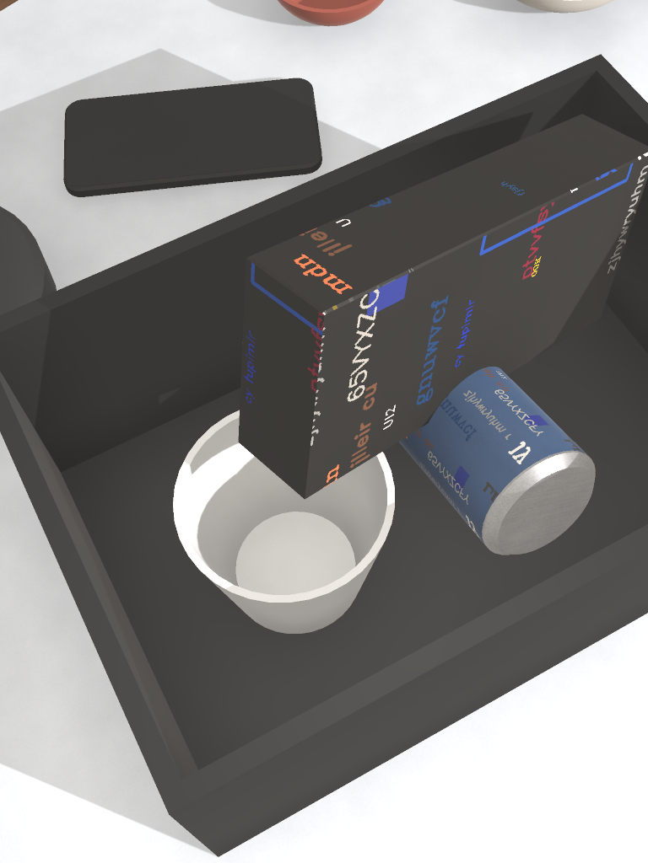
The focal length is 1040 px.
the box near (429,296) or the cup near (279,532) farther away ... cup
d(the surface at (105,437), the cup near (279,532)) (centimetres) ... 10
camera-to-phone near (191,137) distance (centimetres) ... 59
